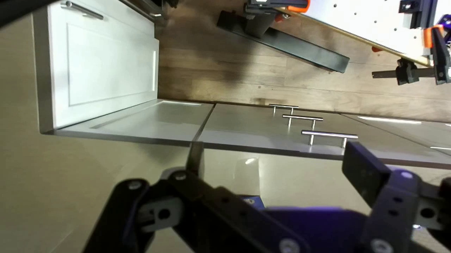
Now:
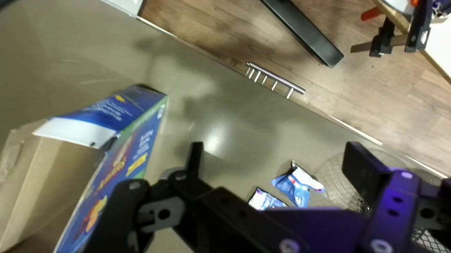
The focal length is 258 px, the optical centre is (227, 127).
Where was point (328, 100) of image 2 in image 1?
[351, 100]
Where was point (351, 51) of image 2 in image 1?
[374, 77]
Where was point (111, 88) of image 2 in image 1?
hidden
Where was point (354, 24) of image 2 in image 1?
hidden
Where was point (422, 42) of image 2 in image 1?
[450, 75]
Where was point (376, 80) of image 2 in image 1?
[388, 66]
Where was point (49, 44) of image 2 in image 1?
hidden
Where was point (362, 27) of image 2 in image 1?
hidden
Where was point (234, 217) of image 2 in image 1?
on the gripper
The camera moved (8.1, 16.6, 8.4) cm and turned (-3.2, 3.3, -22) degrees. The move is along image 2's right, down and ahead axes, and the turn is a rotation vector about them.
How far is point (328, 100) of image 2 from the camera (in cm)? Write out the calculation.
Match in image 1: (351, 100)
Lens distortion: small
Without the rotation = (351, 100) rotated by (3.2, -3.3, 22) degrees = (337, 131)
Disparity in y = 131 − 100 = 31 px
Pixels from centre = 131 − 127 = 4 px
Depth = (focal length × move down − pixels from centre × move ahead) / disparity = (258 × 16.6 − 4 × 8.4) / 31 = (4282.8 − 33.6) / 31 = 4249.2 / 31 = 137.1 cm
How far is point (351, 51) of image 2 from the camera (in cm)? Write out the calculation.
Match in image 1: (374, 77)
Lens distortion: small
Without the rotation = (374, 77) rotated by (3.2, -3.3, 22) degrees = (366, 119)
Disparity in y = 119 − 51 = 68 px
Pixels from centre = 119 − 127 = -8 px
Depth = (focal length × move down − pixels from centre × move ahead) / disparity = (258 × 16.6 − (-8) × 8.4) / 68 = (4282.8 − (-67.2)) / 68 = 4350 / 68 = 64.0 cm
